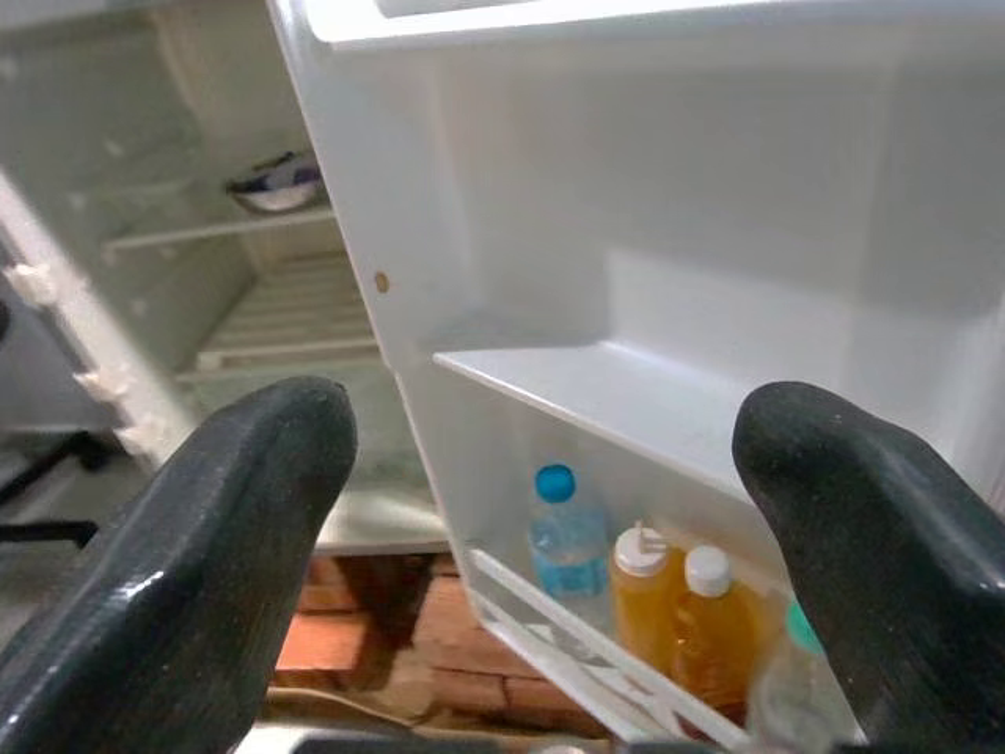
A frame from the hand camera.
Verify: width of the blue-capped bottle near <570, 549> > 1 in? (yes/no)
Yes.
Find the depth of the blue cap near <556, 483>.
Approximately 490 mm.
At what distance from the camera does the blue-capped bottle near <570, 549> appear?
I'd estimate 515 mm.
